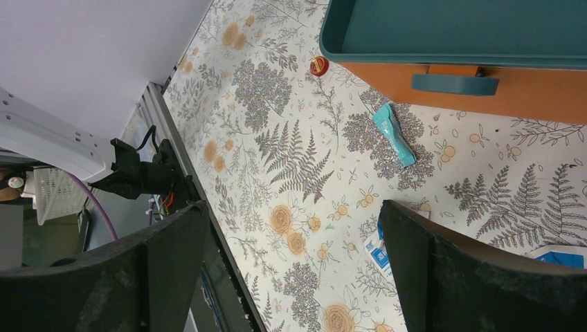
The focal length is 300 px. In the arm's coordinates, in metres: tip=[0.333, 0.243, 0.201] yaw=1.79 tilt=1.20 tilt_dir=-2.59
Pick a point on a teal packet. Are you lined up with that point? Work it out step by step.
Teal packet: pixel (384, 117)
Going straight down, the gripper lands at: (422, 217)
Offset right in the image: about -0.029 m
Offset up in the image: about 0.111 m
Image right, in the arm's axes = (cos(yaw), sin(yaw)) = (cos(1.79), sin(1.79)) = (-0.217, 0.976)
Image up, in the arm's axes = (-sin(yaw), cos(yaw)) = (-0.976, -0.217)
Move = offset right * image right + offset up * image up = -0.029 * (-0.217, 0.976) + 0.111 * (-0.976, -0.217) = (-0.102, -0.052) m
Target = tip + move = (0.333, 0.243) + (-0.102, -0.052) = (0.231, 0.191) m
Distance to move = sqrt((-0.102)^2 + (-0.052)^2) = 0.114 m
Lined up (within 0.02 m)? 0.114 >= 0.02, so no
